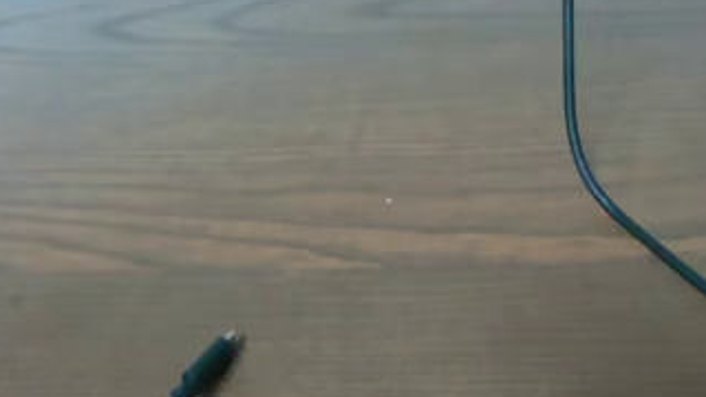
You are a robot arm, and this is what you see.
[request] How far into the scene is the surface at (135, 65), counting from the camera?
[reply] The z-distance from the camera to the surface at (135, 65) is 48.9cm.
[request] How far into the scene is the surface at (294, 294), counting from the camera?
[reply] The z-distance from the camera to the surface at (294, 294) is 29.3cm.
[request] How far into the scene is the surface at (179, 5), counting from the camera?
[reply] The z-distance from the camera to the surface at (179, 5) is 55.2cm.
[request] How far into the scene is the surface at (508, 9), counting from the camera?
[reply] The z-distance from the camera to the surface at (508, 9) is 45.1cm.
